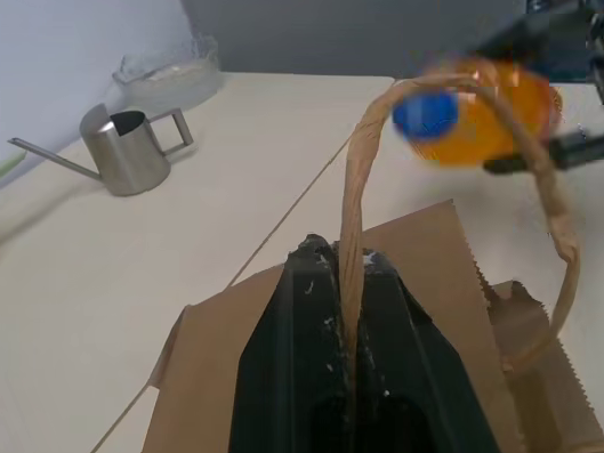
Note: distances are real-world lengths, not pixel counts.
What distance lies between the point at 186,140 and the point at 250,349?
0.46 m

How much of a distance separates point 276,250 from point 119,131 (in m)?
0.21

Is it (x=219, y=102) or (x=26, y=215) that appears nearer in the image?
(x=26, y=215)

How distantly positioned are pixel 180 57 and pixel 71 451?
63.5 cm

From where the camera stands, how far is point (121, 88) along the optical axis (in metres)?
0.63

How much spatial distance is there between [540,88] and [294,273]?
0.688ft

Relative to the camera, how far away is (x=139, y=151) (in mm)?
455

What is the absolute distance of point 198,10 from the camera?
0.78 meters

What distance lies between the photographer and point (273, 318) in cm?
7.0

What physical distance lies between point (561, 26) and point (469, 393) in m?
0.24

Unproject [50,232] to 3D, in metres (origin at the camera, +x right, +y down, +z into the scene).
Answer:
(-0.254, 0.006, 0.452)

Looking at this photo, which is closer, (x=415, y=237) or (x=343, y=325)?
(x=343, y=325)

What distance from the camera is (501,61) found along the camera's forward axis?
0.24m

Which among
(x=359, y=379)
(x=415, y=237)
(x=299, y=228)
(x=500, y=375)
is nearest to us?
(x=359, y=379)

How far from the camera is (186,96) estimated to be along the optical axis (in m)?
0.63

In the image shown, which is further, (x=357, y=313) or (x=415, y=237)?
(x=415, y=237)

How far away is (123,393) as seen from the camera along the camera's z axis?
0.28 m

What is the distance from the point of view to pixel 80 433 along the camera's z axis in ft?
0.88

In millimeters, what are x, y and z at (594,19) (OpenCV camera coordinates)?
(143, -101, 219)

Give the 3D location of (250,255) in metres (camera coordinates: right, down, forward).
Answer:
(-0.042, 0.023, 0.369)

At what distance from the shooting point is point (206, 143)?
0.54 metres

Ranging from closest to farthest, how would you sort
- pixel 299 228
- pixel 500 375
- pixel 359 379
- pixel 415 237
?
pixel 359 379
pixel 500 375
pixel 415 237
pixel 299 228

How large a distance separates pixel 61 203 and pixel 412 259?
478 mm
